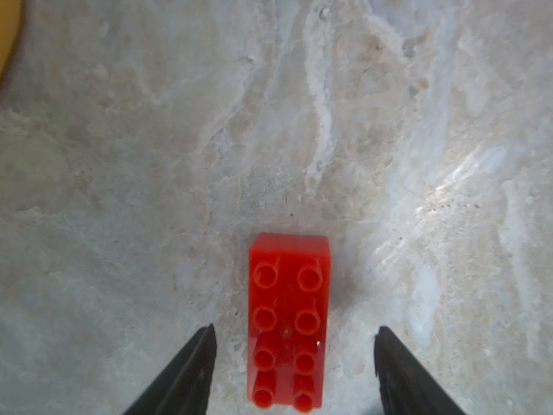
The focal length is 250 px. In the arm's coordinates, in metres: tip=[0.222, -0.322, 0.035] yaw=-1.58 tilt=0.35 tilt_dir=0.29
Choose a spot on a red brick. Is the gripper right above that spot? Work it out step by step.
Red brick: at (288, 307)
Where the gripper would land: (293, 335)
Error right in the image: about -0.001 m
Error up in the image: about 0.011 m
Image right, in the arm's axes = (cos(yaw), sin(yaw)) = (cos(-1.58), sin(-1.58)) = (-0.009, -1.000)
Image up, in the arm's axes = (-sin(yaw), cos(yaw)) = (1.000, -0.009)
Move = error right * image right + error up * image up = -0.001 * (-0.009, -1.000) + 0.011 * (1.000, -0.009) = (0.011, 0.001) m
New position = tip + move = (0.222, -0.322) + (0.011, 0.001) = (0.233, -0.321) m
Length of the move = sqrt(0.011^2 + 0.001^2) = 0.011 m
Lined up (within 0.02 m)? 0.011 < 0.02, so yes
